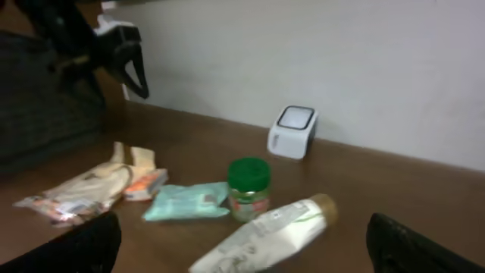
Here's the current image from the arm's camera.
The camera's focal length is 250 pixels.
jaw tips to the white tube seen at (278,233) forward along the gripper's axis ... 0.16 m.
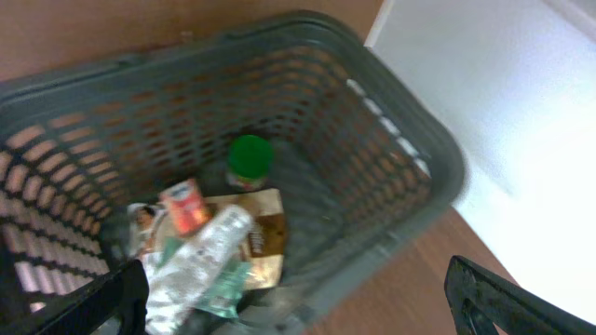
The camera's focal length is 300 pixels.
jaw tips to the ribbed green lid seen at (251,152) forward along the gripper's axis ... 0.36 m.
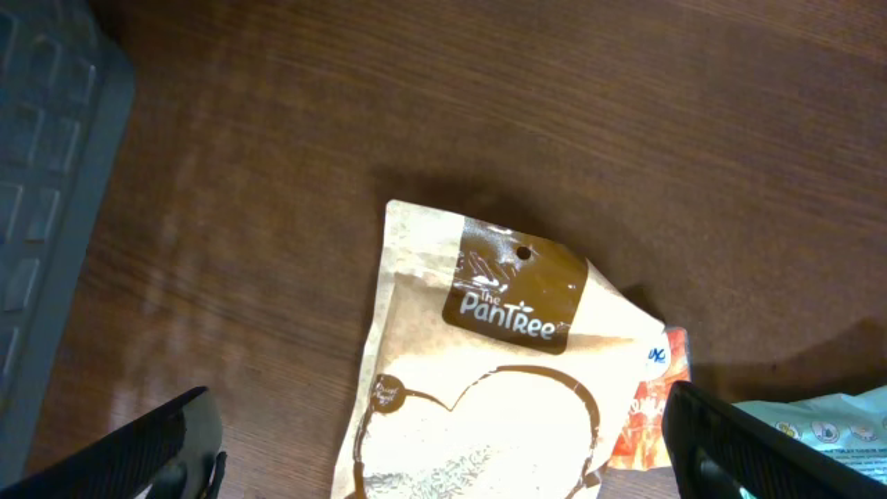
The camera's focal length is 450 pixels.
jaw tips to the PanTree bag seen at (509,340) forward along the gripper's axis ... 0.13 m.
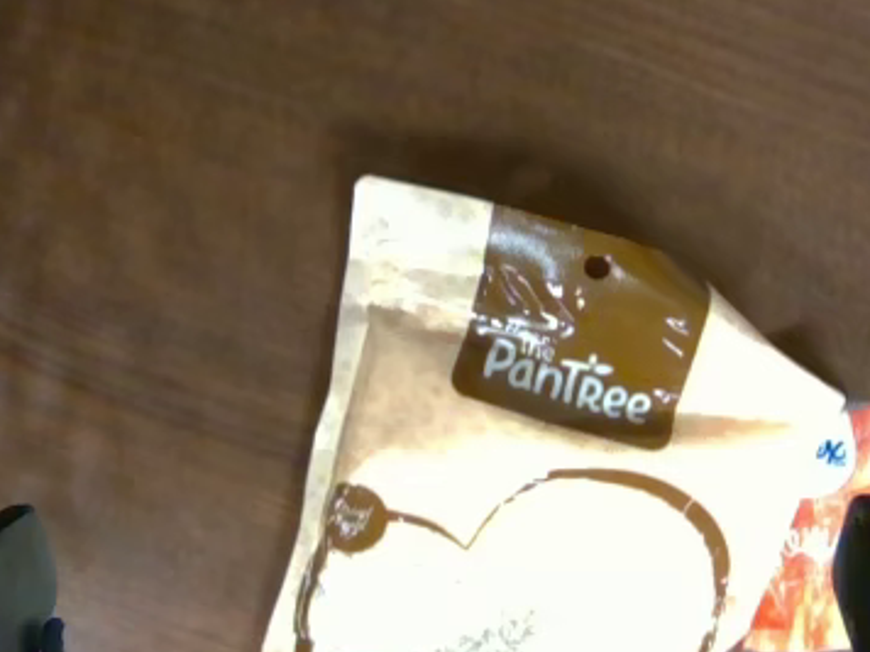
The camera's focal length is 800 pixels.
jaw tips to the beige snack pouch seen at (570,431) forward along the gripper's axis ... 0.13 m.
